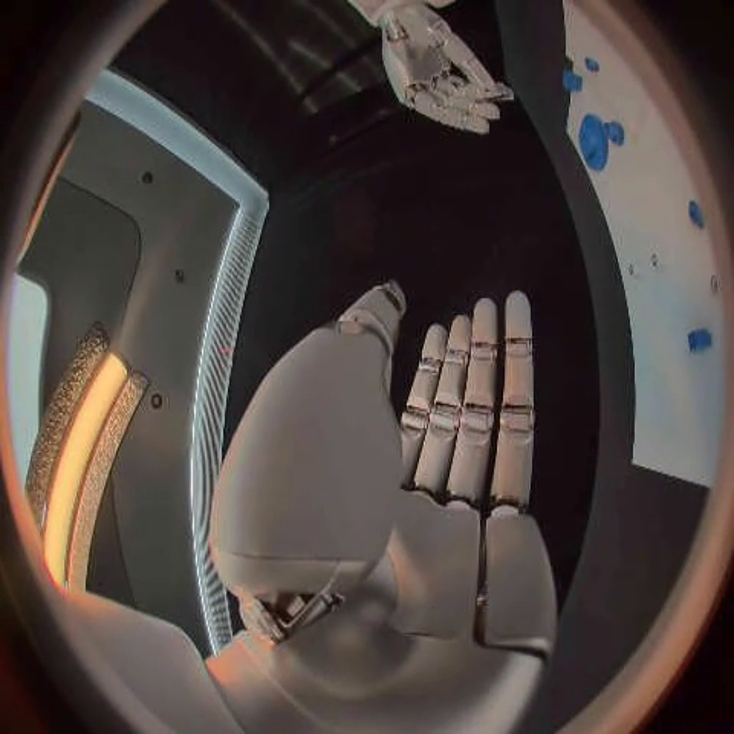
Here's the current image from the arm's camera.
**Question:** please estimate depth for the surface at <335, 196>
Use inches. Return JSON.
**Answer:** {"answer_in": 39.0}

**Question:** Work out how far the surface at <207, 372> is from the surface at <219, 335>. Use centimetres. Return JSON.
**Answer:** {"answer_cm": 22.4}

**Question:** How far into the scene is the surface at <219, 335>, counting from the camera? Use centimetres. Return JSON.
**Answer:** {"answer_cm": 122.2}

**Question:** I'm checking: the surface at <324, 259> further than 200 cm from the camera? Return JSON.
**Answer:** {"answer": false}

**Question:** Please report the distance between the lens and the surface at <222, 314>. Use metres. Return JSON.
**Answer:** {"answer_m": 1.232}

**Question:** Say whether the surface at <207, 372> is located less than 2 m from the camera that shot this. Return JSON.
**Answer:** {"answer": true}

